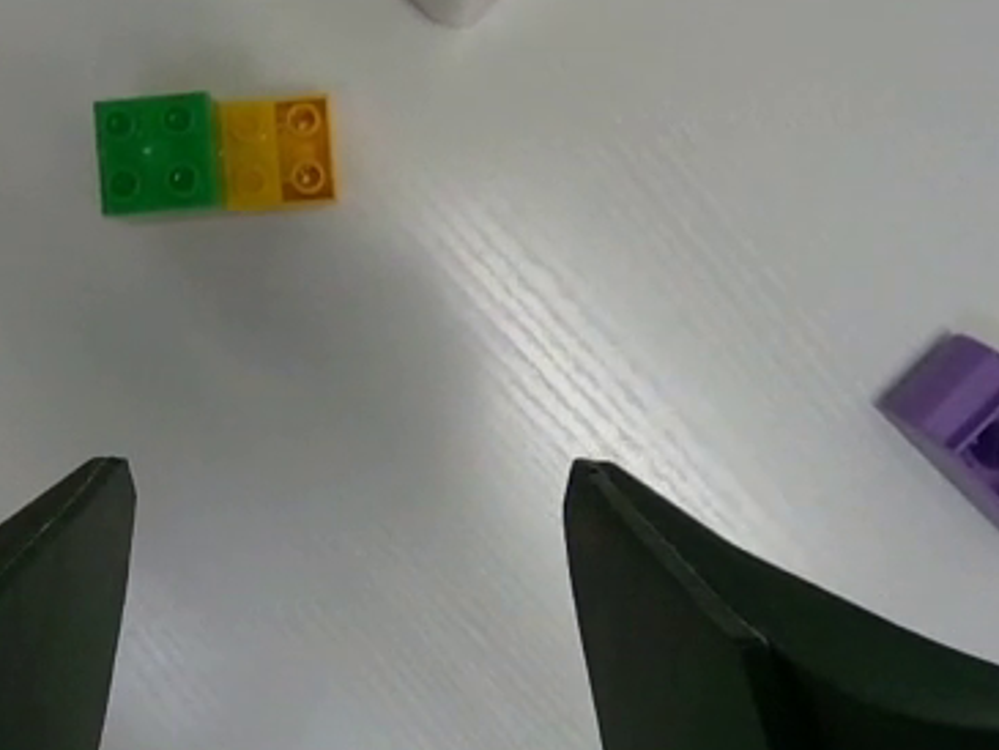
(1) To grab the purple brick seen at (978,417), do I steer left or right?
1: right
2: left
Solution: 1
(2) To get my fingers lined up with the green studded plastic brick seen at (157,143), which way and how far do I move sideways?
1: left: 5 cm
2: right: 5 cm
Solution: 1
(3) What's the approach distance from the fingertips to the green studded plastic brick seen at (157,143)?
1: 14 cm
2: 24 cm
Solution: 1
